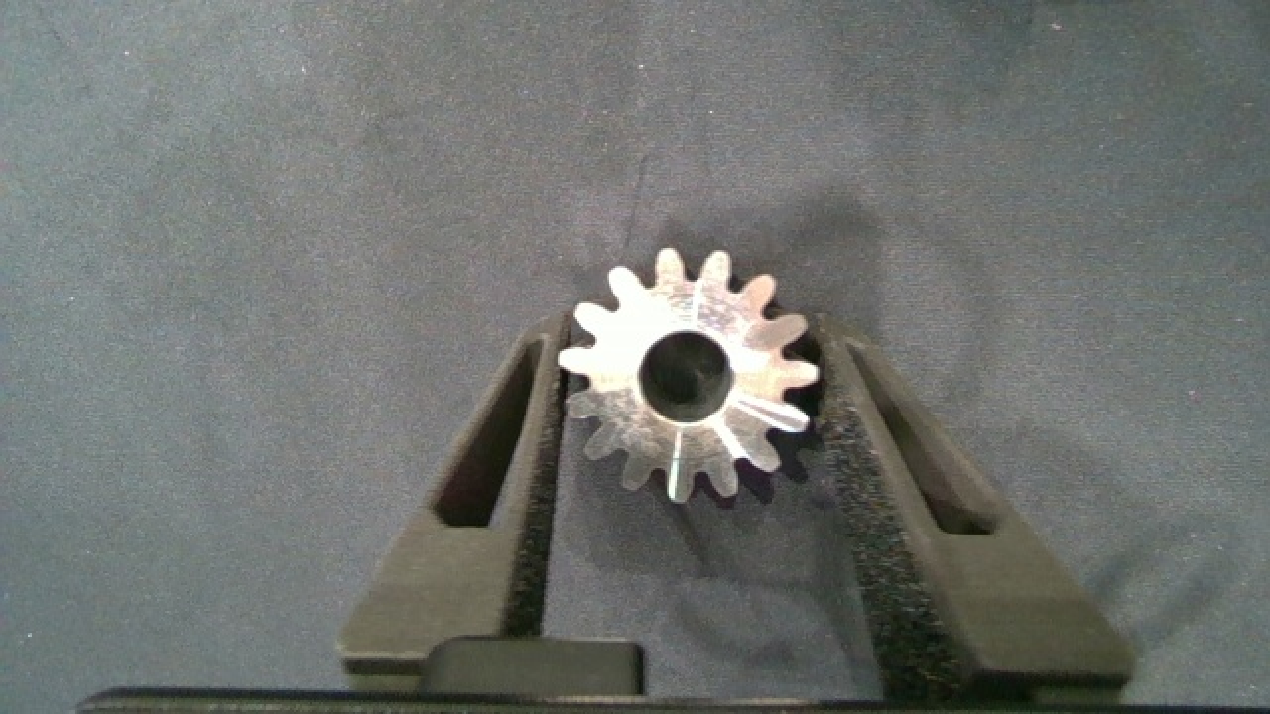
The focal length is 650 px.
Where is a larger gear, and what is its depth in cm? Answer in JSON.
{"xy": [689, 373], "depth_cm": 12.1}
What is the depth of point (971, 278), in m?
0.125
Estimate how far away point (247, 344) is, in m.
0.135
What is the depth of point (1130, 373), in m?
0.125
